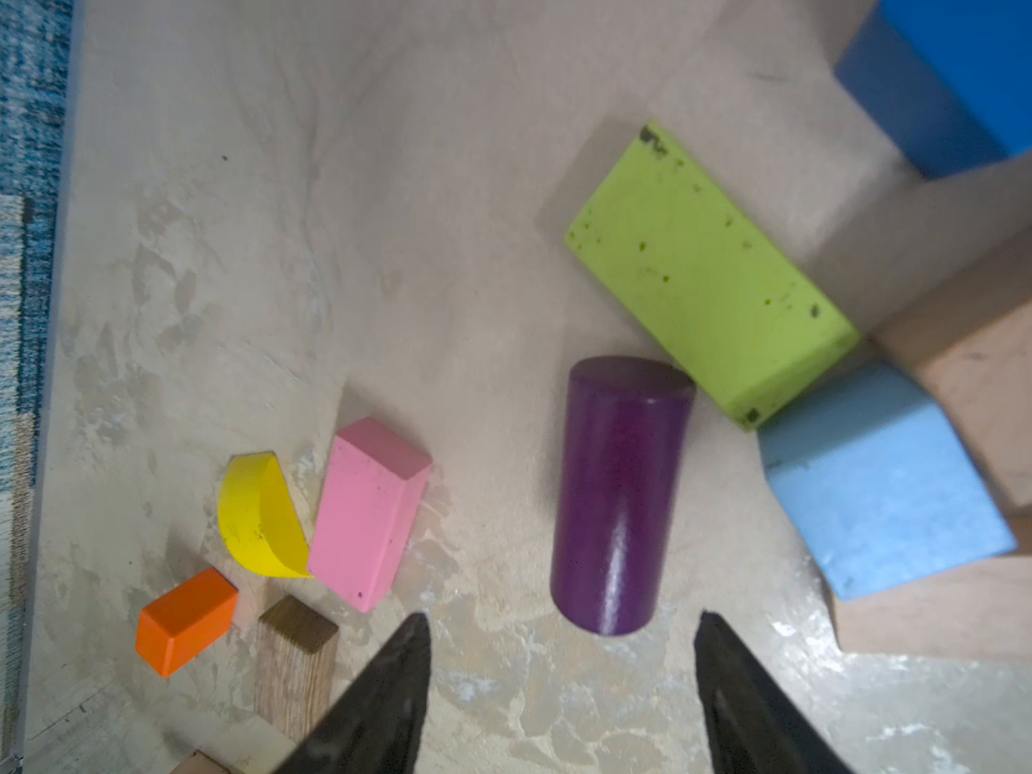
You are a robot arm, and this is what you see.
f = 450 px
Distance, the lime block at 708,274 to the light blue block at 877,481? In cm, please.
4.8 cm

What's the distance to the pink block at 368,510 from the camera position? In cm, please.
14.8 cm

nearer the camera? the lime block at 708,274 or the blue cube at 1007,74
The blue cube

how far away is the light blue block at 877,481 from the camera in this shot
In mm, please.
80 mm

